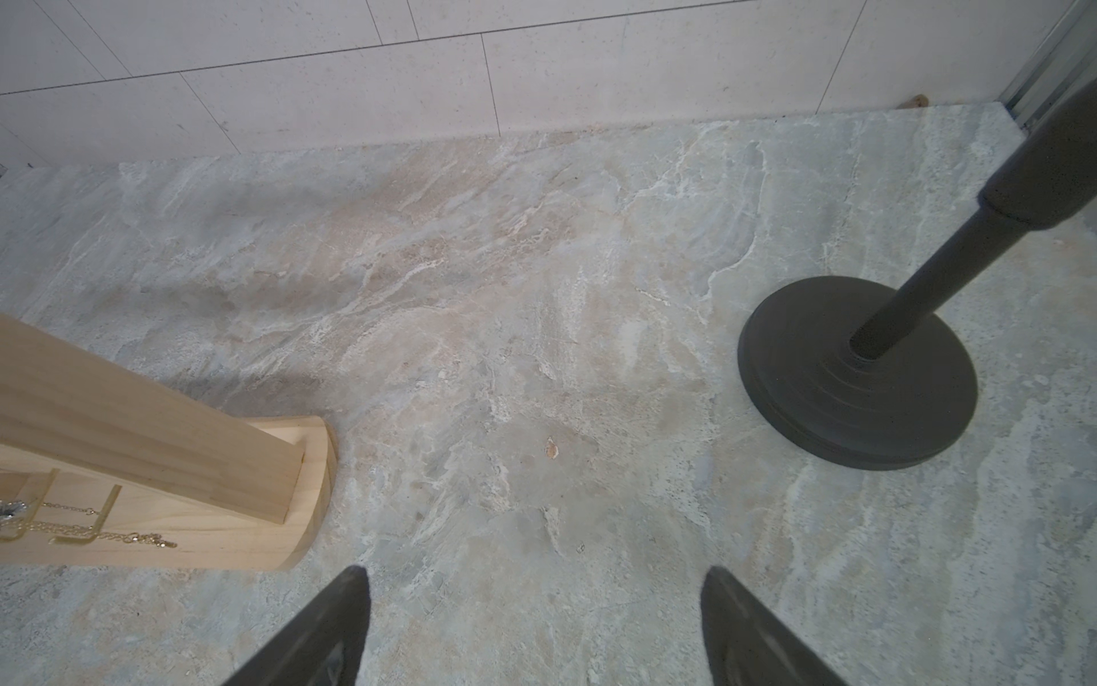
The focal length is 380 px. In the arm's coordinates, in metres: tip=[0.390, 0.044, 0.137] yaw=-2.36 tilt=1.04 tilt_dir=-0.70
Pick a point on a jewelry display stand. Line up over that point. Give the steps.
Jewelry display stand: pixel (139, 479)
Spot straight below the gripper: (568, 606)
Gap right in the picture: about -0.165 m
Gap up in the picture: about 0.037 m
Picture right, in the arm's axes = (cos(yaw), sin(yaw)) = (cos(-2.36), sin(-2.36)) = (-0.710, -0.704)
Picture up, in the arm's axes = (-sin(yaw), cos(yaw)) = (0.704, -0.710)
Move = gap right * picture right + gap up * picture up = -0.165 * (-0.710, -0.704) + 0.037 * (0.704, -0.710) = (0.143, 0.090) m
Goal = tip + move = (0.390, 0.044) + (0.143, 0.090) = (0.533, 0.134) m
Distance to move = sqrt(0.143^2 + 0.090^2) = 0.169 m
Lined up already (within 0.02 m)? 0.169 >= 0.02, so no
